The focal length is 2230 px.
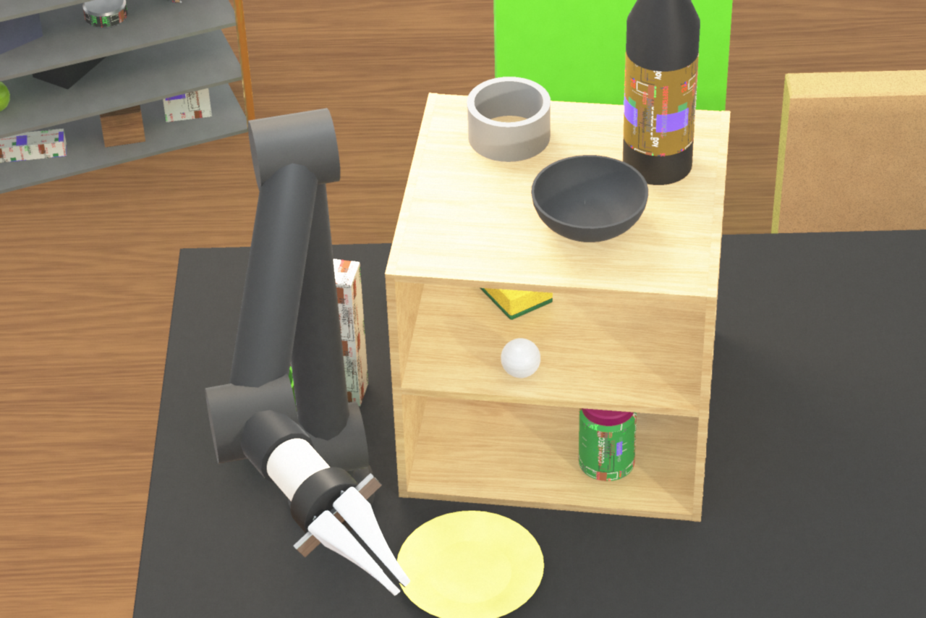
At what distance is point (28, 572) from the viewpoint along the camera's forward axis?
12.142 feet

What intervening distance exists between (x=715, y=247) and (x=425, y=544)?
1.524 ft

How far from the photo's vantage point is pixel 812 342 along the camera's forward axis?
2.696 metres

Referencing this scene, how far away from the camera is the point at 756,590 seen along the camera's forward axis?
94.73 inches

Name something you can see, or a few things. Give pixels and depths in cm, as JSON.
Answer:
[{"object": "plate", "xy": [471, 565], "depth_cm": 243.8}]

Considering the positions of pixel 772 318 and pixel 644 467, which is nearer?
pixel 644 467

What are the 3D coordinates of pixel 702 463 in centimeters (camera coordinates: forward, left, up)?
(242.2, -26.1, -16.8)

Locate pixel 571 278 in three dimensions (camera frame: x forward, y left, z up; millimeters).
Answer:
(2288, -112, 32)

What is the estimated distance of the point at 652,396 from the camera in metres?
2.388

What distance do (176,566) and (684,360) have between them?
602 mm

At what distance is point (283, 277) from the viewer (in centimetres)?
218.2

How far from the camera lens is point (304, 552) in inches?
80.77

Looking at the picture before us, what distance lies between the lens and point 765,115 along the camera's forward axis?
458.4 cm

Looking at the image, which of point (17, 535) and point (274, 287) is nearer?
point (274, 287)

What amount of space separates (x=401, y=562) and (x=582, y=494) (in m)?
0.226

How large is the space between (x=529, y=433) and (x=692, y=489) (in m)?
0.205

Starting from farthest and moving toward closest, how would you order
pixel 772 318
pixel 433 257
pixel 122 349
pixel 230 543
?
pixel 122 349
pixel 772 318
pixel 230 543
pixel 433 257

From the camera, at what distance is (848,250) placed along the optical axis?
2.822 metres
